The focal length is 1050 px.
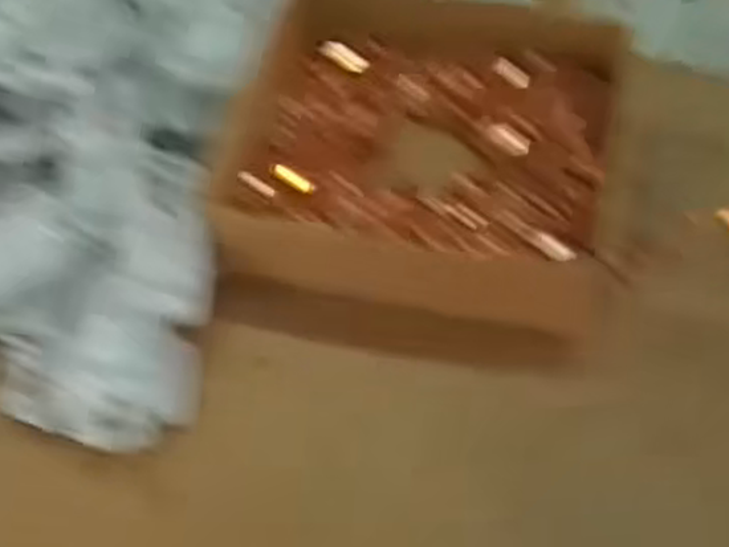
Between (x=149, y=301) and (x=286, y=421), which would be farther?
(x=286, y=421)

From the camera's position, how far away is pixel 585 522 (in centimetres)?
53.5

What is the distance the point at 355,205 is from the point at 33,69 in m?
0.187

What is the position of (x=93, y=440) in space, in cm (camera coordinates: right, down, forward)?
(-13.4, 8.2, 51.7)

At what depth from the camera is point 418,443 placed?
59.4 cm

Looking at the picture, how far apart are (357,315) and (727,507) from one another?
21.9 centimetres

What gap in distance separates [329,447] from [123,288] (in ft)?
0.518

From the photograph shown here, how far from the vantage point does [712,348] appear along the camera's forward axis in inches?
20.19

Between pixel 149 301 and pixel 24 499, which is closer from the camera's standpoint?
pixel 149 301

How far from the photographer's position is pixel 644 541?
1.665ft

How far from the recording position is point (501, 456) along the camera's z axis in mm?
570

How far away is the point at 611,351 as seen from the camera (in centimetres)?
53.4

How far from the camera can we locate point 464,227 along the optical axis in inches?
22.39

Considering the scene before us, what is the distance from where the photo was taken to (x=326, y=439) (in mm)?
614

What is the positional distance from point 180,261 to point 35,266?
0.076m

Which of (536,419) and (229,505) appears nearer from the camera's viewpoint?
(536,419)

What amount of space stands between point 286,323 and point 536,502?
0.564 ft

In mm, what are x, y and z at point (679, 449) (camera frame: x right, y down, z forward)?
(150, 84, 506)

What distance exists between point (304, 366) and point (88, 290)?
0.136 metres

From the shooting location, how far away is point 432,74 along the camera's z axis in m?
0.625

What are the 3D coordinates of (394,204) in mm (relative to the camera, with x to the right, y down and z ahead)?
(17, -39, 588)
